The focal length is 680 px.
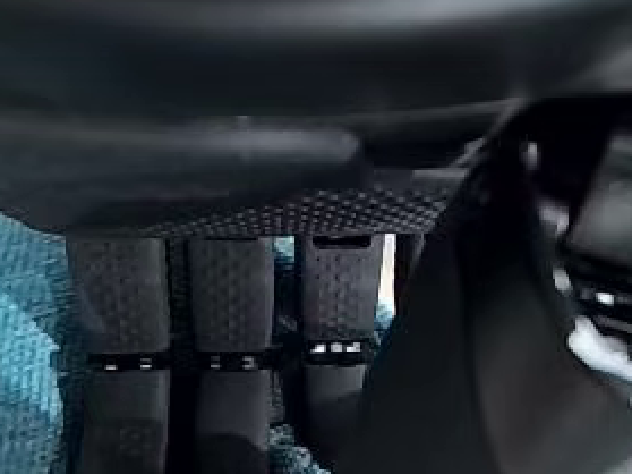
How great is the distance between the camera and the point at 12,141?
6.2 centimetres

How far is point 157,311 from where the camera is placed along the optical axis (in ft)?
0.327

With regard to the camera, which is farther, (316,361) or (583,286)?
(316,361)

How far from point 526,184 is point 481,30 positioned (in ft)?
0.059

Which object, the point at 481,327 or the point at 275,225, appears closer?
the point at 481,327

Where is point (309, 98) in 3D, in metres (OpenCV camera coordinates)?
(-0.001, -0.011, 0.058)

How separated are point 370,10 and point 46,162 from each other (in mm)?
33

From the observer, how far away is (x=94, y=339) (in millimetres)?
99

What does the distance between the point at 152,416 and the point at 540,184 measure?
65 mm

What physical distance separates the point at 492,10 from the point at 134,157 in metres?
0.034

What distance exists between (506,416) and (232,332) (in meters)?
0.058

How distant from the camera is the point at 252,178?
72 mm

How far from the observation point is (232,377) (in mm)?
109

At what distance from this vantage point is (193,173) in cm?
6.9

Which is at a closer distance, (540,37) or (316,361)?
(540,37)

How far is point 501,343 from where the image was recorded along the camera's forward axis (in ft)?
0.195

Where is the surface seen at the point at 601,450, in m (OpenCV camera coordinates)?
(0.023, 0.017, 0.054)

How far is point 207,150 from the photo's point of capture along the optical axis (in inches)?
2.57

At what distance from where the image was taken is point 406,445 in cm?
6.7

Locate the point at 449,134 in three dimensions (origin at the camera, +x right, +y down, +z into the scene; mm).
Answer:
(13, -9, 66)

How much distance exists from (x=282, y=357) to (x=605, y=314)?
0.062 meters
